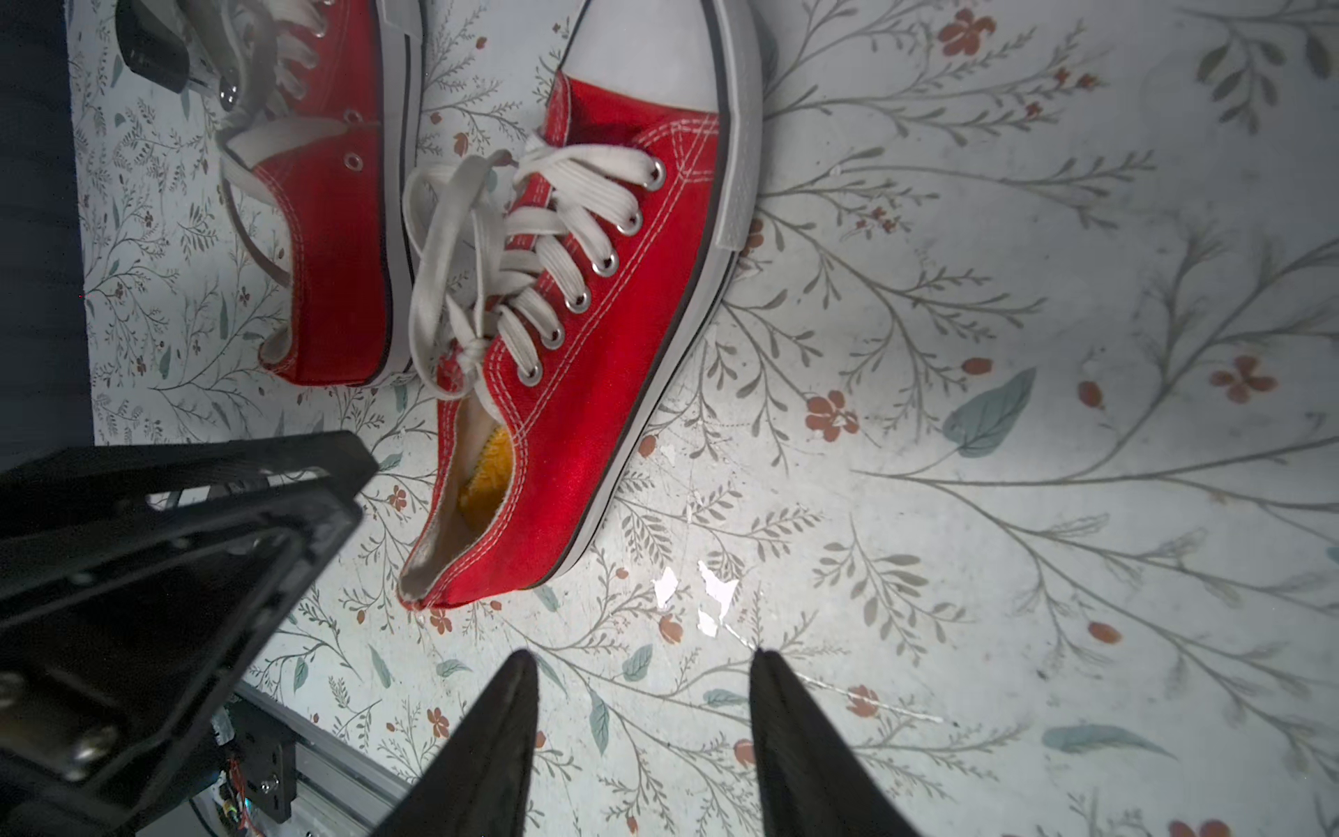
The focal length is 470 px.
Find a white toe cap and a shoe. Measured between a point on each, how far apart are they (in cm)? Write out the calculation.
White toe cap: at (639, 50), depth ≈ 16.7 cm
Shoe: at (607, 259), depth ≈ 16.4 cm
Difference across the image ≈ 7.1 cm
Depth difference = 16.7 - 16.4 = 0.3 cm
Straight-line distance = √(difference across the image² + depth difference²) = √(7.1² + 0.3²) = 7.1 cm
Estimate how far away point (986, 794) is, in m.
0.17
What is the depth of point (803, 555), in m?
0.19
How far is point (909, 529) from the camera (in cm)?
17.2
